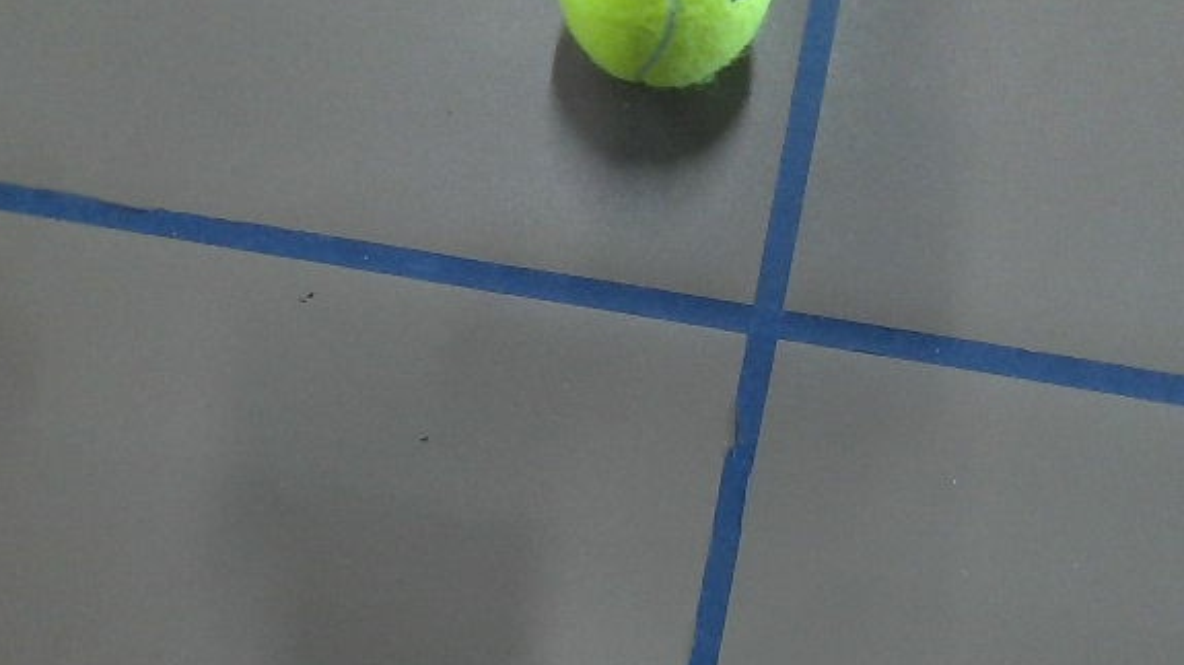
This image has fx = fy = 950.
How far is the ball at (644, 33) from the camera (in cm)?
29.1
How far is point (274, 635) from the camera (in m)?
0.34
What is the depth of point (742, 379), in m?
0.33
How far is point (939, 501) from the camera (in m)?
0.33
